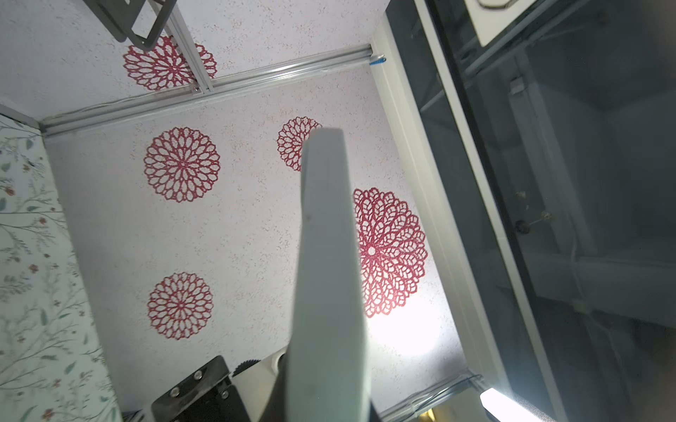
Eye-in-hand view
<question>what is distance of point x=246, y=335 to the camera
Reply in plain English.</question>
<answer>From the viewpoint of this photo, point x=246, y=335 is 686 mm away.</answer>
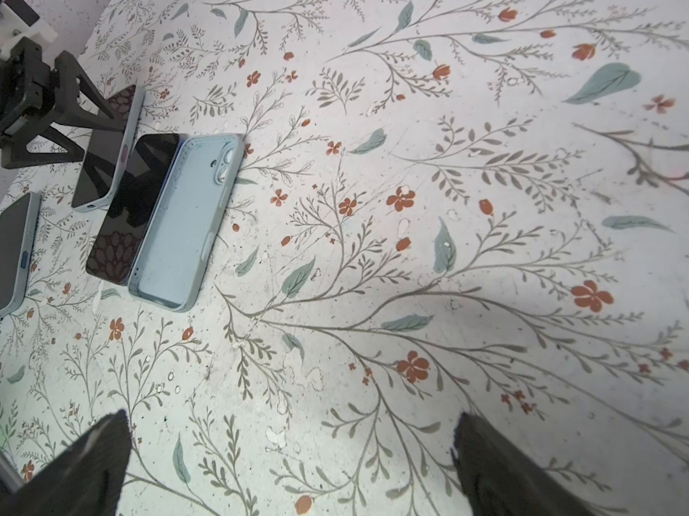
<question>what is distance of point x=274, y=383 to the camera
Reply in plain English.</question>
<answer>From the viewpoint of this photo, point x=274, y=383 is 214 mm away.</answer>
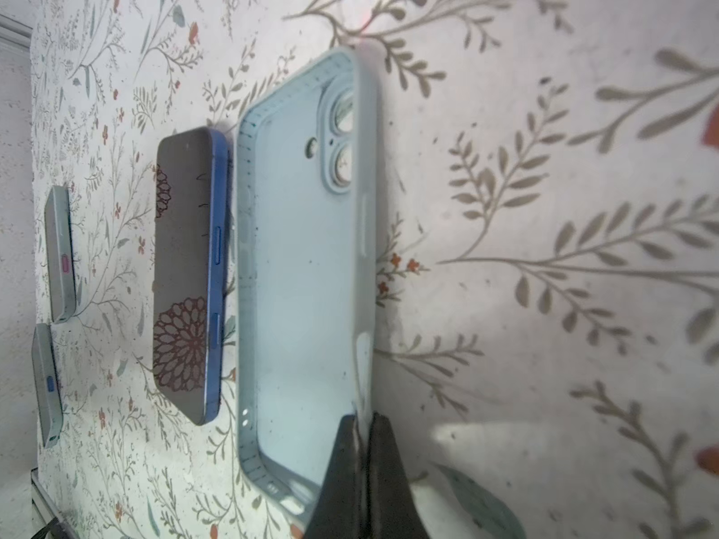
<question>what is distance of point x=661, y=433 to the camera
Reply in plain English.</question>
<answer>From the viewpoint of this photo, point x=661, y=433 is 61 mm away.</answer>
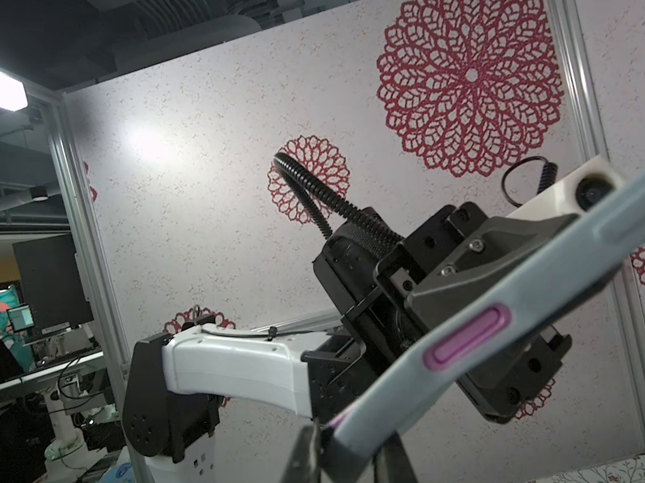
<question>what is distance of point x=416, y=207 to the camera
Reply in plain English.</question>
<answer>From the viewpoint of this photo, point x=416, y=207 is 726 mm away.</answer>
